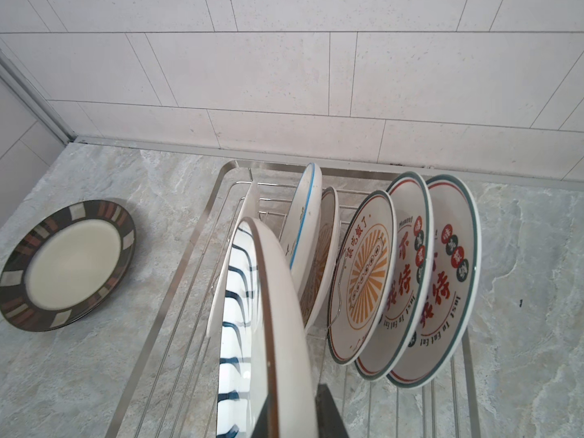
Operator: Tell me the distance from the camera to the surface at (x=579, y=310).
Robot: roughly 35.2 cm
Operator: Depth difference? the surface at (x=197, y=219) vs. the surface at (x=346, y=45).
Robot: roughly 8.6 cm
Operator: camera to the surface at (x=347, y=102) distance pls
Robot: roughly 47.6 cm
